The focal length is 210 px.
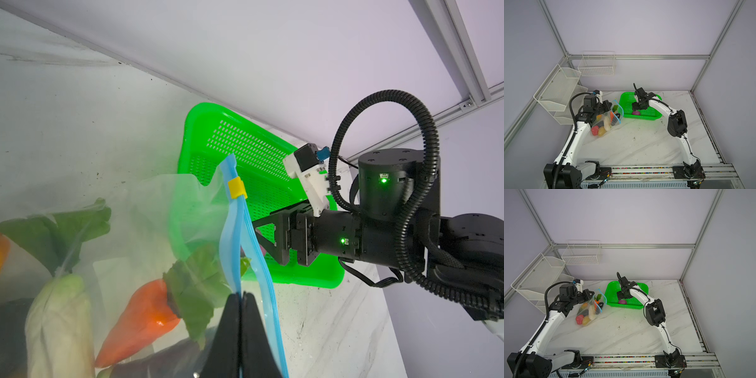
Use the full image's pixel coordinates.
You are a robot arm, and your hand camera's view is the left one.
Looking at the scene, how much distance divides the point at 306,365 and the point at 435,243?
36.0 centimetres

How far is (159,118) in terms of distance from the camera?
0.40 metres

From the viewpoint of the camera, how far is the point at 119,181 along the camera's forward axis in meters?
0.32

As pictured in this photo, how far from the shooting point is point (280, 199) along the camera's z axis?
1.766 ft

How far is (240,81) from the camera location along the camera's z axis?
49.0 cm

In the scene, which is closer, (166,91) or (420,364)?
(166,91)

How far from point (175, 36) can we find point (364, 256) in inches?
17.96

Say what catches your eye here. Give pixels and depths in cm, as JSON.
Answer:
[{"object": "thin light blue zipper", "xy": [228, 249], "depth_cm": 10.3}]

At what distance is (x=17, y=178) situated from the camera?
24.8 centimetres

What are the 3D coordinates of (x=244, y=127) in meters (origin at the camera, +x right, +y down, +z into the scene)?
(-0.016, -0.108, 0.400)

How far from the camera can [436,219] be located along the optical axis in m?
0.21

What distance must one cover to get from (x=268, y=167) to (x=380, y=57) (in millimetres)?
334

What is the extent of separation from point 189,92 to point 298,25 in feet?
0.82

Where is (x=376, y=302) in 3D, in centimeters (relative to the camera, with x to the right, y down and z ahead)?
(37.3, 31.9, 66.8)

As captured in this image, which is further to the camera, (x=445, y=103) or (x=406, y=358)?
(x=406, y=358)

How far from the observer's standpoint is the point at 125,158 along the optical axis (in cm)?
33.7

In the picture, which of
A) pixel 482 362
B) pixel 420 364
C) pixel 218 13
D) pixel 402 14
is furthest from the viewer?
pixel 420 364

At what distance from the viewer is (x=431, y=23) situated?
16.71 inches
